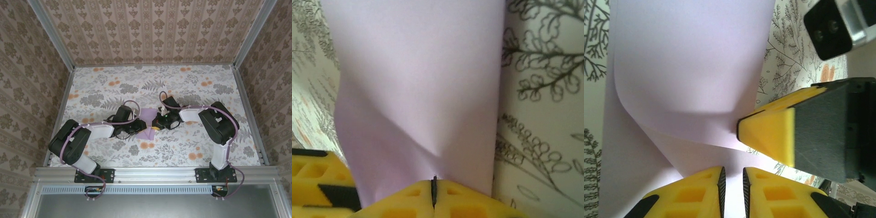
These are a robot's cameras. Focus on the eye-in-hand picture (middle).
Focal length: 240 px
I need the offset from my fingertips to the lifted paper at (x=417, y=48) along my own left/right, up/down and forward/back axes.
0.2 inches to the left, 2.2 inches up and 0.1 inches forward, gripper frame.
